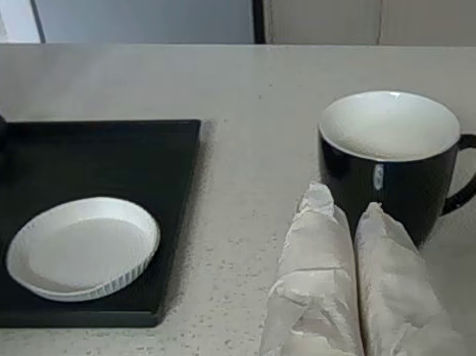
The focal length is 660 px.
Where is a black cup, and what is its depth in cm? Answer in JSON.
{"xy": [394, 140], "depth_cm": 46.9}
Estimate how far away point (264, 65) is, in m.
0.680
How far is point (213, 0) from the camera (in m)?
1.614
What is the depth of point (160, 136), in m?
0.579
